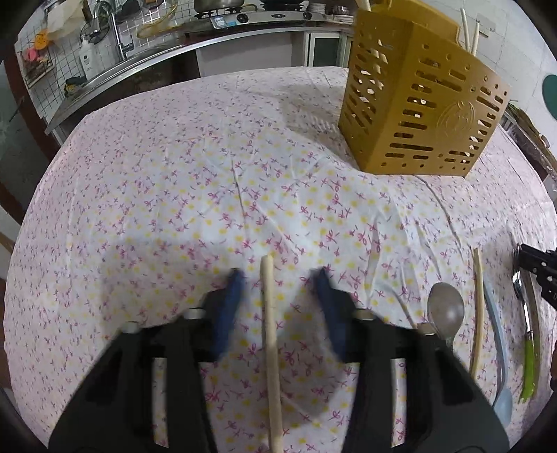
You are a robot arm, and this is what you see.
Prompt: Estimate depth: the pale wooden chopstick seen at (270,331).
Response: approx. 10.5 centimetres

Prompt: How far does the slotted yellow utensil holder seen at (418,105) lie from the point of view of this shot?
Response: approx. 11.2 centimetres

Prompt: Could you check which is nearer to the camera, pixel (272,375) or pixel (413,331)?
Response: pixel (413,331)

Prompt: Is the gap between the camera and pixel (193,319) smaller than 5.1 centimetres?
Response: no

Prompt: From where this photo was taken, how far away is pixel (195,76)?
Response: approx. 69.7 centimetres

